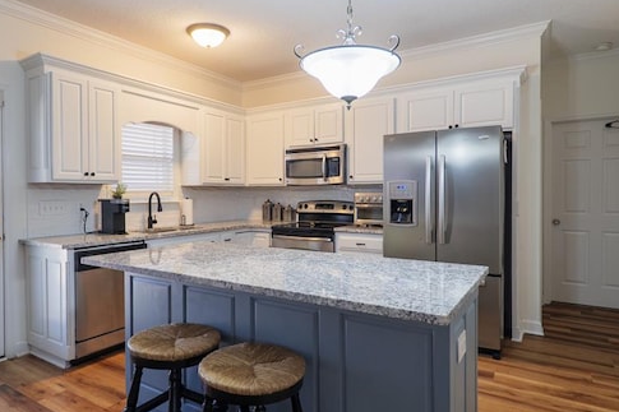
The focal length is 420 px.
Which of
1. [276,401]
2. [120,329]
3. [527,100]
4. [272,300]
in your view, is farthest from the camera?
[527,100]

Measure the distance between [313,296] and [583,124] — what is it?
464 cm

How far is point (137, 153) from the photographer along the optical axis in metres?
4.17

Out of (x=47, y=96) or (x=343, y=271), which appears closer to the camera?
(x=343, y=271)

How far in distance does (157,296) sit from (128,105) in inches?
87.3

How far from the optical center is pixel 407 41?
419cm

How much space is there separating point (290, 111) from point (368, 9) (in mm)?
1652

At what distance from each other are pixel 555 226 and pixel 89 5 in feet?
17.1

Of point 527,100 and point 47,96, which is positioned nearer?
point 47,96

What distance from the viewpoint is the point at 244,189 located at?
5543 mm

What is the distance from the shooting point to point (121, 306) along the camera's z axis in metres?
3.30

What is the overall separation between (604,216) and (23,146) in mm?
5726

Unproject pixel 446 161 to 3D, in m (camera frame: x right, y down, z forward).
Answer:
(1.09, -0.36, 3.49)

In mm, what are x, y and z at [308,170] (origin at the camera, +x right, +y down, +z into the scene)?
(-27, -401, 4677)

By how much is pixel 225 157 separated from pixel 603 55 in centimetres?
417

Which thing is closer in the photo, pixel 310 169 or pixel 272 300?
pixel 272 300

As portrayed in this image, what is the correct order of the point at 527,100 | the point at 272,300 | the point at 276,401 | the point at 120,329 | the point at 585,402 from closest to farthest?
the point at 276,401, the point at 272,300, the point at 585,402, the point at 120,329, the point at 527,100

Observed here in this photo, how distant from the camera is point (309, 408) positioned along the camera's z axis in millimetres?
1756

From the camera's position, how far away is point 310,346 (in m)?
1.75

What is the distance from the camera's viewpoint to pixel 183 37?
3.85m

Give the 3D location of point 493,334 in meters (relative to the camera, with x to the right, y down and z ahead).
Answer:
(1.41, 0.99, 3.39)

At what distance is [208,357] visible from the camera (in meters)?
1.62

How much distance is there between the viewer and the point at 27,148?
3169 mm
